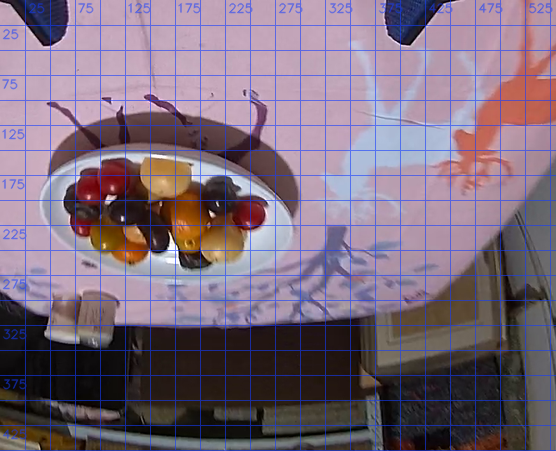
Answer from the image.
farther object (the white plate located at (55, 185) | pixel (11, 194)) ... pixel (11, 194)
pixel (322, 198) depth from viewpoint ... 40.5 centimeters
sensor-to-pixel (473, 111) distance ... 29.9 centimeters
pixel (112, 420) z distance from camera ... 135.7 centimeters
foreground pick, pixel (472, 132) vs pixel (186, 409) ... pixel (472, 132)
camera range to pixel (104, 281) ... 59.2 centimeters
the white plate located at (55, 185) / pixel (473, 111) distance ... 38.1 centimeters
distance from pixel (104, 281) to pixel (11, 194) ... 25.5 centimeters
